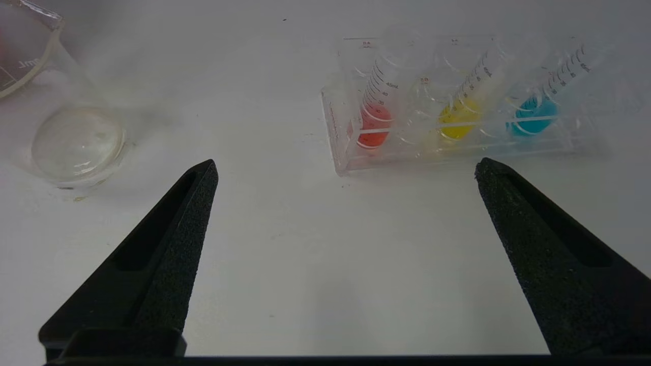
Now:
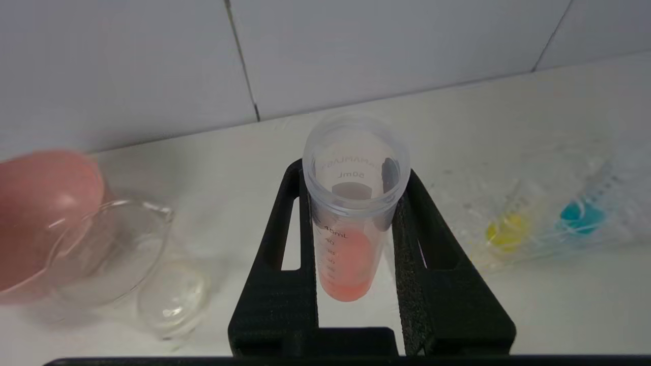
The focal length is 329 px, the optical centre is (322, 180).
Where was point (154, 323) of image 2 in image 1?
[54, 171]
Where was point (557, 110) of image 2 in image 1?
[539, 7]
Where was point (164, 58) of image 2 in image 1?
out of view
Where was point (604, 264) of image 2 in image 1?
[544, 161]
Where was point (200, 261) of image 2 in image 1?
[115, 111]
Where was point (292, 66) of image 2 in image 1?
out of view
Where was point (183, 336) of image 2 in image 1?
[89, 187]
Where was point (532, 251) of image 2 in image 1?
[480, 141]
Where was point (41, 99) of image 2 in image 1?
out of view
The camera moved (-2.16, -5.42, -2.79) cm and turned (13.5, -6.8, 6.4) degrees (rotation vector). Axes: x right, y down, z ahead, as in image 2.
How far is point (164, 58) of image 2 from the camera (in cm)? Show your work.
Match in image 1: out of view, so can't triangulate
Depth ~ 34.4 cm
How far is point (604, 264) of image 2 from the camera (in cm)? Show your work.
Match in image 1: (544, 161)
Lens distortion: small
Corrected for the turn = (544, 161) rotated by (-13.5, 6.8, -6.4) degrees = (608, 211)
Disparity in y = 211 - 264 = -53 px
Pixels from centre = 211 - 180 = 31 px
Depth = (focal length * move down - pixels from centre * move ahead) / disparity = (329 * (-5.42) - 31 * (-2.79)) / (-53) = (-1783.18 - (-86.49)) / (-53) = -1696.69 / (-53) = 32.0 cm
